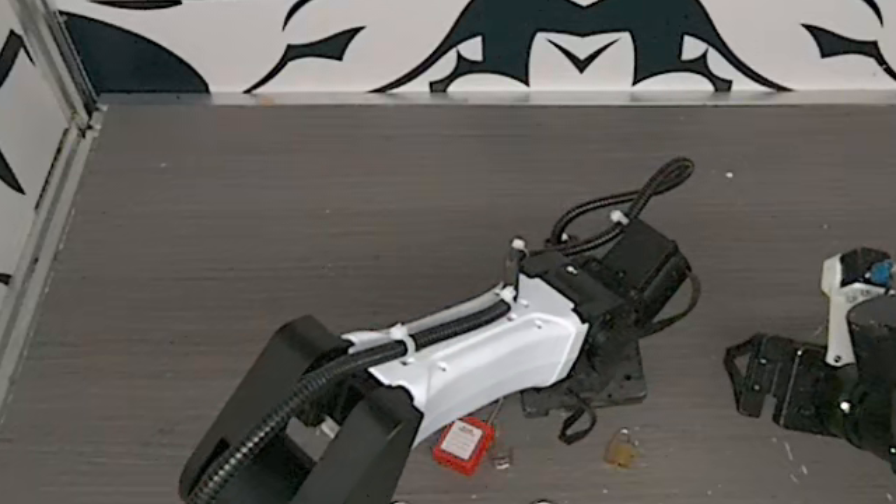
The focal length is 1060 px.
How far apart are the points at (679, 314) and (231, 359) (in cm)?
38.2
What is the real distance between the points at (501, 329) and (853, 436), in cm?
29.8
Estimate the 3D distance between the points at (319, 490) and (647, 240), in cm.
34.9
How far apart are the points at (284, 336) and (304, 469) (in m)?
0.071
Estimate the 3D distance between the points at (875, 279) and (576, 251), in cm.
23.0
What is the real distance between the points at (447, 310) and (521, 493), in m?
0.362
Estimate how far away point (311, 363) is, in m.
0.576
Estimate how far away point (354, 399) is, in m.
0.531
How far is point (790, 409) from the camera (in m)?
0.805
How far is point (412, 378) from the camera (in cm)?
55.8
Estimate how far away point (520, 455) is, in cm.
96.0
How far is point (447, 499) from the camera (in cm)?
93.7
